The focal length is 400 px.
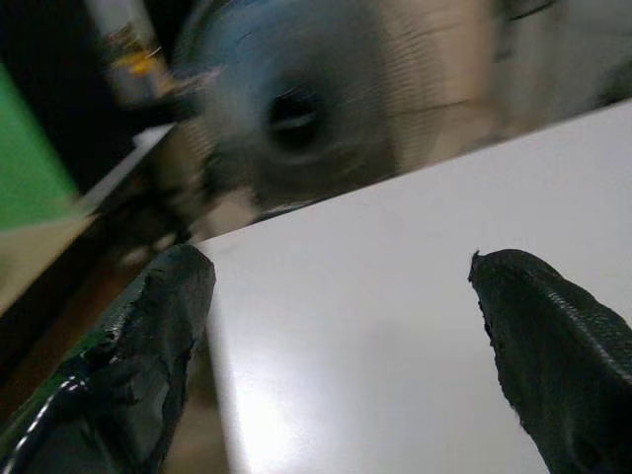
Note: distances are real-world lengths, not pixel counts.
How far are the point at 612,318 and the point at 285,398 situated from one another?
0.573 ft

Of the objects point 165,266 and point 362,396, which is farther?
point 362,396

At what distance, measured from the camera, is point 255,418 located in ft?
0.668

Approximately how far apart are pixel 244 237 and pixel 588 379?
0.334 metres

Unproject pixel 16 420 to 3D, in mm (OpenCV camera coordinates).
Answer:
(-40, 25, 54)

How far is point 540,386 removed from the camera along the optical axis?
2.87 inches

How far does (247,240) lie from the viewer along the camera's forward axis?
36.9 centimetres

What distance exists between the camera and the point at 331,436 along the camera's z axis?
0.612 feet

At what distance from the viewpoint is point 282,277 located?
11.99 inches

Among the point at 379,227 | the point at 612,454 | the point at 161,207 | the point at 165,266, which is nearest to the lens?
the point at 612,454

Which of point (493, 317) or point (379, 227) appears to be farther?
point (379, 227)

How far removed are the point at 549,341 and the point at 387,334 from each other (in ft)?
0.544

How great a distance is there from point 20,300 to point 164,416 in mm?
428

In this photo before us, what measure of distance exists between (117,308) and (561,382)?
0.076m

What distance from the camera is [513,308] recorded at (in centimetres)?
8.0

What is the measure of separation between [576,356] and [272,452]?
16.1cm

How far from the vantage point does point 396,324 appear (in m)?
0.235

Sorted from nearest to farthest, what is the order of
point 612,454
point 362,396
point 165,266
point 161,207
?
point 612,454 < point 165,266 < point 362,396 < point 161,207

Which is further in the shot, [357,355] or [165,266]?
[357,355]

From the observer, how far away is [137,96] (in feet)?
2.718

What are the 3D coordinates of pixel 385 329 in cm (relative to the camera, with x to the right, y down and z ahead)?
(4.1, 5.7, 23.5)

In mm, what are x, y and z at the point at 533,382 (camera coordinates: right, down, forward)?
(41, 28, 75)

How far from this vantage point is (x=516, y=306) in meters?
0.079
